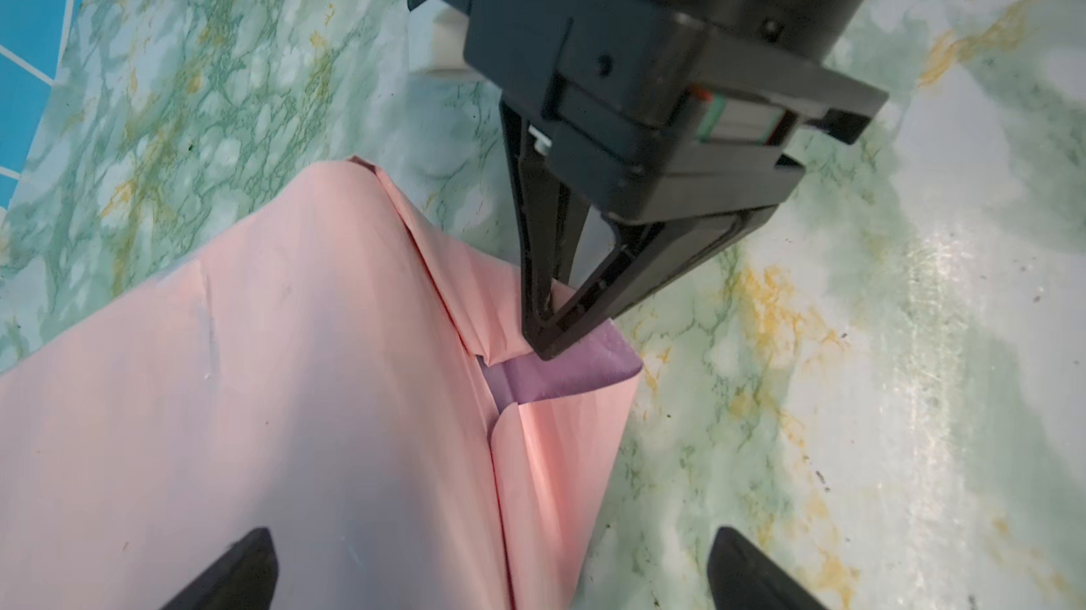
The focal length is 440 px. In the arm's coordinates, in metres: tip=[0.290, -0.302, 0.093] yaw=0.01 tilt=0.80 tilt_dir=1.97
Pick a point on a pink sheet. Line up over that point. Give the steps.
Pink sheet: pixel (274, 392)
Going straight down, the gripper lands at: (546, 506)
Gap right in the image ≈ -0.059 m
Gap up in the image ≈ 0.033 m
Image right, in the arm's axes = (cos(yaw), sin(yaw)) = (cos(0.01), sin(0.01)) = (1.000, 0.010)
Image up, in the arm's axes = (-sin(yaw), cos(yaw)) = (-0.010, 1.000)
Move = gap right × image right + gap up × image up = -0.059 × (1.000, 0.010) + 0.033 × (-0.010, 1.000) = (-0.059, 0.032) m
Target = tip + move = (0.290, -0.302) + (-0.059, 0.032) = (0.231, -0.270) m
Distance to move = √((-0.059)² + 0.032²) = 0.067 m
Lined up already (within 0.02 m)? 0.067 ≥ 0.02, so no
